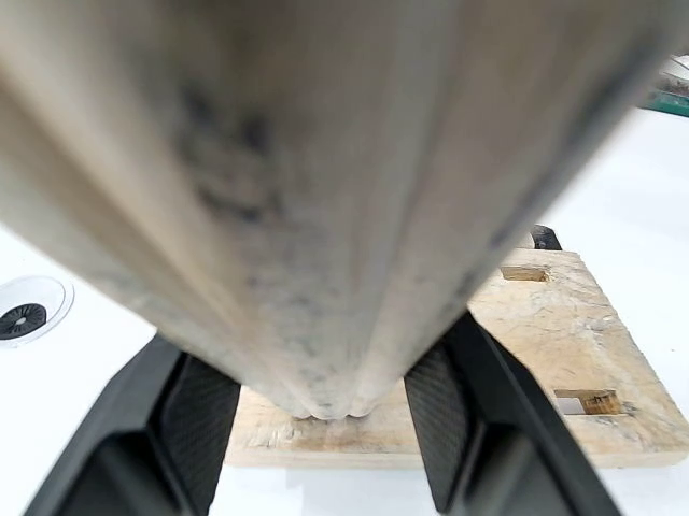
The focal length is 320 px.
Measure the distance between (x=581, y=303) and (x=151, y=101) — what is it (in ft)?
0.60

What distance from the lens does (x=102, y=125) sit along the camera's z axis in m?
0.03

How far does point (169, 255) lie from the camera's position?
0.145 ft

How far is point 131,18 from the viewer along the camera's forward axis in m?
0.02

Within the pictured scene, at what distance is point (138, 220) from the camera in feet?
0.13

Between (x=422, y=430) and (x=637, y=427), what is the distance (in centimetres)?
9.9

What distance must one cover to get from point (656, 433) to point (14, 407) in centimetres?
26.7

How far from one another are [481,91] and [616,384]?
14.7cm

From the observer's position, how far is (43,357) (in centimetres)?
16.7

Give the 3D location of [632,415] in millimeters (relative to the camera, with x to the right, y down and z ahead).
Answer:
(106, 52, 118)

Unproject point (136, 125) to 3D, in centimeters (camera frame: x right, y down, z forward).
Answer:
(-2.0, -1.4, 3.1)

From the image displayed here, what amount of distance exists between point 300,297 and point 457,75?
34mm

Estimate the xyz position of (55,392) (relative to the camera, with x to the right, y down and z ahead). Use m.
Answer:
(-0.139, 0.058, 0.156)

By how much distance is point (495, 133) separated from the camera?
33mm

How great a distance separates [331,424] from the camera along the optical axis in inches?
4.04

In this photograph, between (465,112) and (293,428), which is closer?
(465,112)

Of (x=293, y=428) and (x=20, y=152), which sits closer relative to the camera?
(x=20, y=152)

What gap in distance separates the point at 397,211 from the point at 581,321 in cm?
15.1

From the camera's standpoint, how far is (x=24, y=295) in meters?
0.19

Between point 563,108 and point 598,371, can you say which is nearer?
point 563,108

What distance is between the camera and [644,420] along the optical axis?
11.7 cm

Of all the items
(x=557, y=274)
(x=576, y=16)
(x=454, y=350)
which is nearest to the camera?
(x=576, y=16)

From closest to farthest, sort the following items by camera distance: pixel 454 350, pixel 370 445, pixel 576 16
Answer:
pixel 576 16
pixel 454 350
pixel 370 445
